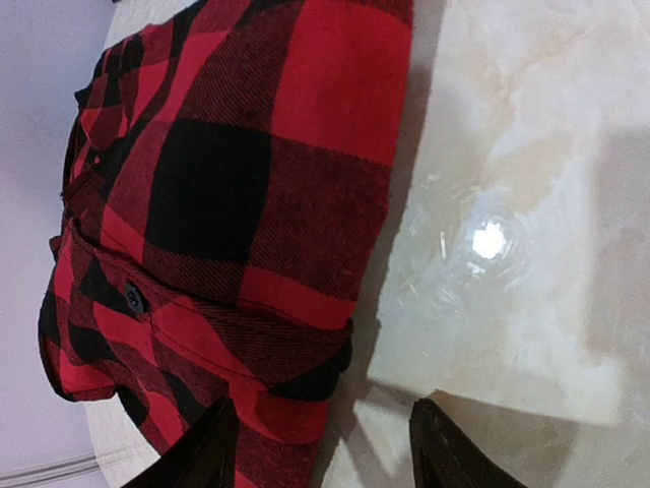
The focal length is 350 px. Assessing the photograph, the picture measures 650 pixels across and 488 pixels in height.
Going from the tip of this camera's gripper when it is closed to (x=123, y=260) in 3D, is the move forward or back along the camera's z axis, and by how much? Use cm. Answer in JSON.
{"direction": "forward", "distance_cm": 1.9}

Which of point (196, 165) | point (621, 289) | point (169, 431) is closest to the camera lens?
point (621, 289)

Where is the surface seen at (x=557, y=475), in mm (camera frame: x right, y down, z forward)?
(66, 66, 66)

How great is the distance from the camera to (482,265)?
8.4cm

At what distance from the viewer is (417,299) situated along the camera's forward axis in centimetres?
9.6

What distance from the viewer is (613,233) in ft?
0.203

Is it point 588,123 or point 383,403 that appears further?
point 383,403

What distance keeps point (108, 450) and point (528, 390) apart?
57.9 cm

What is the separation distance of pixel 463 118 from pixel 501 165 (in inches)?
0.67

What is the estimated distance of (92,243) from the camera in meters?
0.131

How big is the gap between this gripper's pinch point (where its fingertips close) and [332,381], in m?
0.012

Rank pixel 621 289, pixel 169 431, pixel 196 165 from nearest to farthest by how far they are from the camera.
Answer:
pixel 621 289, pixel 196 165, pixel 169 431

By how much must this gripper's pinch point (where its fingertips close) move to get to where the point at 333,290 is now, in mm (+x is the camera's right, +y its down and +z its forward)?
(3, -38, 2)

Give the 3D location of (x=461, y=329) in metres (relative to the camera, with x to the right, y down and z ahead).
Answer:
(0.038, 0.025, 0.088)

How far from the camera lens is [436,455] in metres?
0.069

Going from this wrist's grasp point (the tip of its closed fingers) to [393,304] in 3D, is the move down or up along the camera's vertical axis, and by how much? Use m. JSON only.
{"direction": "up", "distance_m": 0.033}

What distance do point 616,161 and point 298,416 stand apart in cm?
11.5

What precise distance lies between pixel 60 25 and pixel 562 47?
539 mm

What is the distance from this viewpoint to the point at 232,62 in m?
0.088

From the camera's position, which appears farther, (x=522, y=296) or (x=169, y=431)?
(x=169, y=431)

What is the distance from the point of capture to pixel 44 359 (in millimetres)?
179

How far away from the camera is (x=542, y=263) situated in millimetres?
74

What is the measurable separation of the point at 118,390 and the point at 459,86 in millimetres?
256

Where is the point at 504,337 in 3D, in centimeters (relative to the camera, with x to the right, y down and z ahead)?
(4.8, 2.6, 8.0)

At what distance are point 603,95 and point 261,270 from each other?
104mm

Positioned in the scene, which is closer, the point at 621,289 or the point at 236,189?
the point at 621,289

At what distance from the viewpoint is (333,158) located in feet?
0.285
